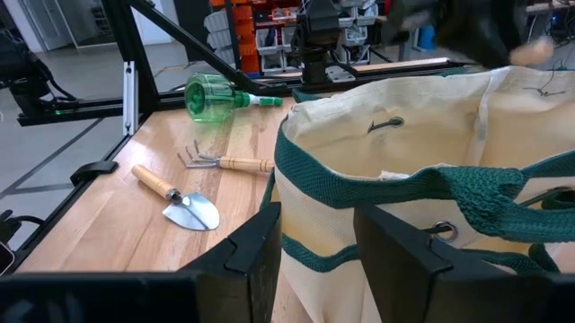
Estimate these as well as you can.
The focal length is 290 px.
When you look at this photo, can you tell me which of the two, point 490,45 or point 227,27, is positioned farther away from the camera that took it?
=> point 227,27
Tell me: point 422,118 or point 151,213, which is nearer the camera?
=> point 422,118
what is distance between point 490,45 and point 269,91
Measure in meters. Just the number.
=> 0.416
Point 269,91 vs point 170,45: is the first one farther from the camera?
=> no
